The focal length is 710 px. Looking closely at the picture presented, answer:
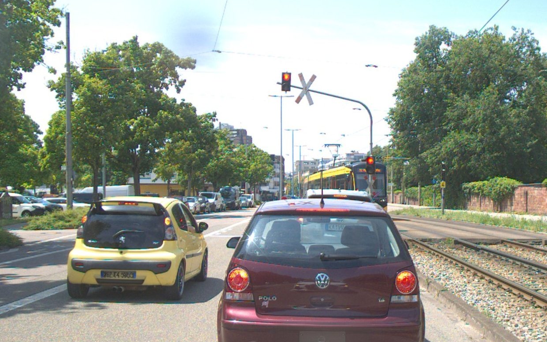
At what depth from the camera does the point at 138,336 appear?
7.74m

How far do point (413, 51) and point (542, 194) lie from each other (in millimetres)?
33641

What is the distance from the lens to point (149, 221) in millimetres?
10146

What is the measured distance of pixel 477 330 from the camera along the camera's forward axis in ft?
27.4

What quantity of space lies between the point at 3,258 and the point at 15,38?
6757mm

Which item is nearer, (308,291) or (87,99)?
(308,291)

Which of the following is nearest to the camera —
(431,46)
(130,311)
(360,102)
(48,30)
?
(130,311)

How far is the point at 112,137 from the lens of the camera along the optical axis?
1592 inches

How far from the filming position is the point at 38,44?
80.9 feet

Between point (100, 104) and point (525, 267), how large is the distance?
30.9 metres

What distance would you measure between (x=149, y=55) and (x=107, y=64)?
31.8 feet

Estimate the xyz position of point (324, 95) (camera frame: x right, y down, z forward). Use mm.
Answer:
(2146, -3046, 29975)

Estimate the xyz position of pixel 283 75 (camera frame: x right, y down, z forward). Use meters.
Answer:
(0.44, -3.79, 29.80)

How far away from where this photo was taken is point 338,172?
154 feet

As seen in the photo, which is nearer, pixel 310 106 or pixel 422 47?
pixel 310 106

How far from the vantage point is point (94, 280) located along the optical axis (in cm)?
956

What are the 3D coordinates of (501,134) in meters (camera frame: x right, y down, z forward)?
(21.31, -3.27, 65.24)

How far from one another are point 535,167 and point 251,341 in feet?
233

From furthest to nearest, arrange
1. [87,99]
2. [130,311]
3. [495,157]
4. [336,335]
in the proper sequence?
1. [495,157]
2. [87,99]
3. [130,311]
4. [336,335]

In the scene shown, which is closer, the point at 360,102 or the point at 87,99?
the point at 360,102

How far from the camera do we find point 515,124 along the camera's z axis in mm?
65927

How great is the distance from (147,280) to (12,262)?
345 inches

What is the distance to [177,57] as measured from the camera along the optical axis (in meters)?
52.7
